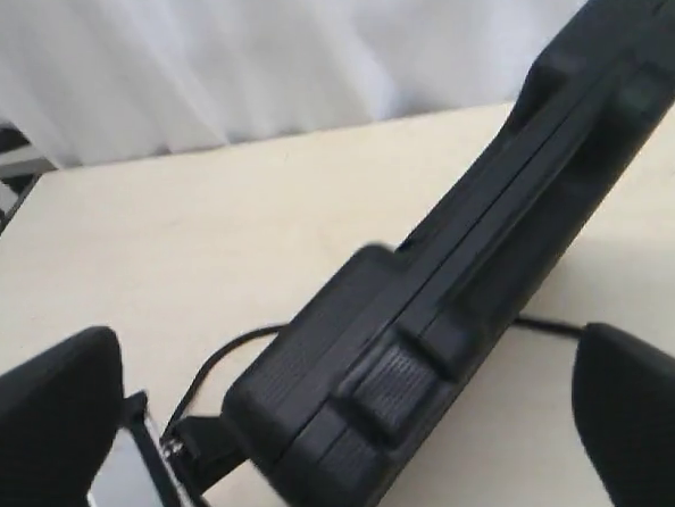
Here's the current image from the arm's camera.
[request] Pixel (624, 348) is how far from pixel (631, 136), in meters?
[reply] approx. 0.149 meters
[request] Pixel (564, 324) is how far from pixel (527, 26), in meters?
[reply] approx. 0.282 meters
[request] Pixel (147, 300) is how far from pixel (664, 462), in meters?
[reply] approx. 0.499 meters
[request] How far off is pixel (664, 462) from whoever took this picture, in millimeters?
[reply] approx. 93 millimeters
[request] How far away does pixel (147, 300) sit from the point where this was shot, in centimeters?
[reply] approx. 53.4 centimeters
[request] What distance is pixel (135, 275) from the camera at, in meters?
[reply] approx. 0.561 meters
